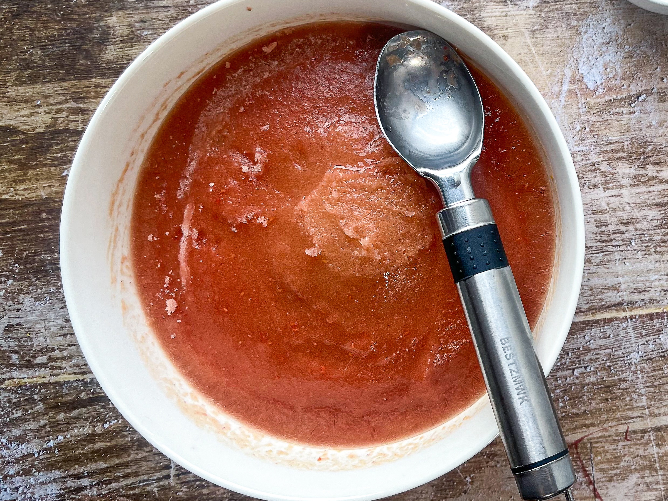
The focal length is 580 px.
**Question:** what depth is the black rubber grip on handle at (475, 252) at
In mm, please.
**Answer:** Roughly 237 millimetres from the viewpoint.

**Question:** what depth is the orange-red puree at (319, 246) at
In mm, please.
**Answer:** Roughly 265 millimetres from the viewpoint.

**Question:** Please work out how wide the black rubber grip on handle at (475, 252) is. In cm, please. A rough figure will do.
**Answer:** 2 centimetres wide.

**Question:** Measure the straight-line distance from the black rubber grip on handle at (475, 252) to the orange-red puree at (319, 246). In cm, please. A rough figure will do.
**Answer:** I get 7 centimetres.

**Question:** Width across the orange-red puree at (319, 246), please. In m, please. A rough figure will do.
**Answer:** About 0.20 metres across.

